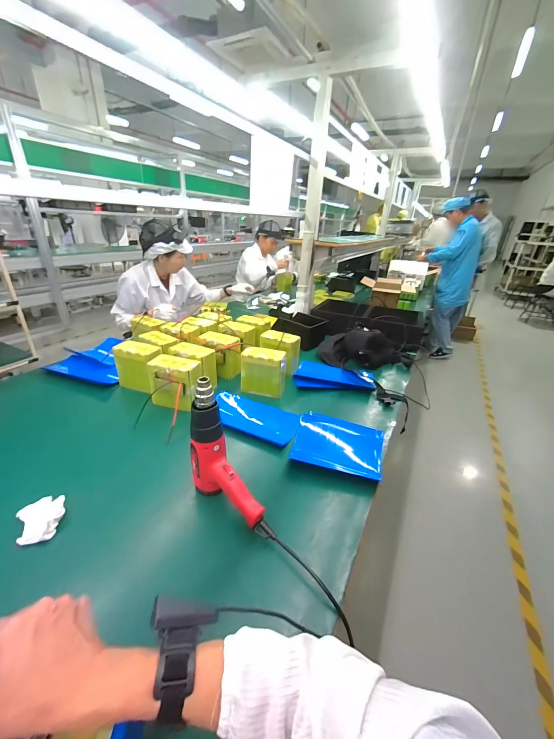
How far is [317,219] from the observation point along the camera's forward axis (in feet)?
4.561

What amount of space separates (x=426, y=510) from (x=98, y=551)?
65.49 inches

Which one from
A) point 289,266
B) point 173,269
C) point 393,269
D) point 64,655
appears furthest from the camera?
point 393,269

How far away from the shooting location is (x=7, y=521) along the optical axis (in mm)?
547

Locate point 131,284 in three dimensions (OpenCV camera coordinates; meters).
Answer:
(-0.768, -0.450, 1.545)

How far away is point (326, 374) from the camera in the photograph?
112.8 cm

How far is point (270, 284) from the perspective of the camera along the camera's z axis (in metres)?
2.437

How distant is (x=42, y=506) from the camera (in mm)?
564

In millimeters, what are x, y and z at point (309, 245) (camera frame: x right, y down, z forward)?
(154, -594, 1403)

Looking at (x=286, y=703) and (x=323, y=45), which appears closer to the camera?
(x=286, y=703)

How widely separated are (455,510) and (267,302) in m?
1.663

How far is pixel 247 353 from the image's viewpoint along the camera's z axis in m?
0.951

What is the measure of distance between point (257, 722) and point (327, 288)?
2.488m

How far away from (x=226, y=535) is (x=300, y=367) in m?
0.712

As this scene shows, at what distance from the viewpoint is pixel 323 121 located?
1217 millimetres

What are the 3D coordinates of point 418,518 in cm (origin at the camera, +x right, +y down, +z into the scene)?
(79.5, 84.0, 164.5)

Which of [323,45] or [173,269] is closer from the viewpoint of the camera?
[323,45]

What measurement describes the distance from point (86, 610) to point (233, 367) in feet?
2.627

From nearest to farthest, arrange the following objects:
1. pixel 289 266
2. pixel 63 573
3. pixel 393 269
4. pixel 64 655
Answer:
pixel 64 655, pixel 63 573, pixel 289 266, pixel 393 269

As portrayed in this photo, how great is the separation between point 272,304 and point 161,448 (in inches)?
54.53

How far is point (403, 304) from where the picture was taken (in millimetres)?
1703

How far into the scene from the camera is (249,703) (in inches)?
10.70

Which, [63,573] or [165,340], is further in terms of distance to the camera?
[165,340]
